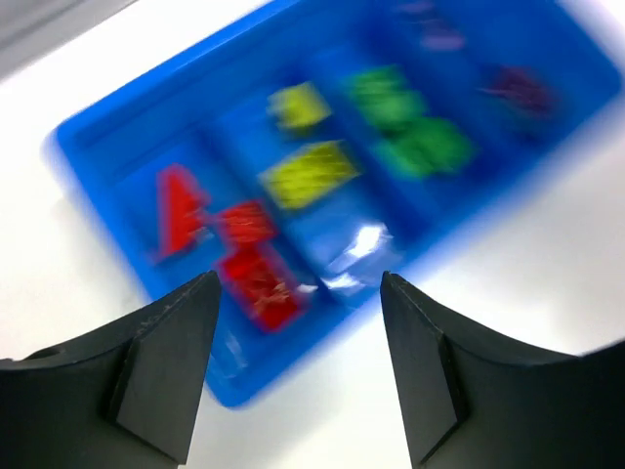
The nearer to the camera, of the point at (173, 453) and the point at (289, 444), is the point at (173, 453).
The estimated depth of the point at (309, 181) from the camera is 307 millimeters.
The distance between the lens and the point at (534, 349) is 74 millimeters.
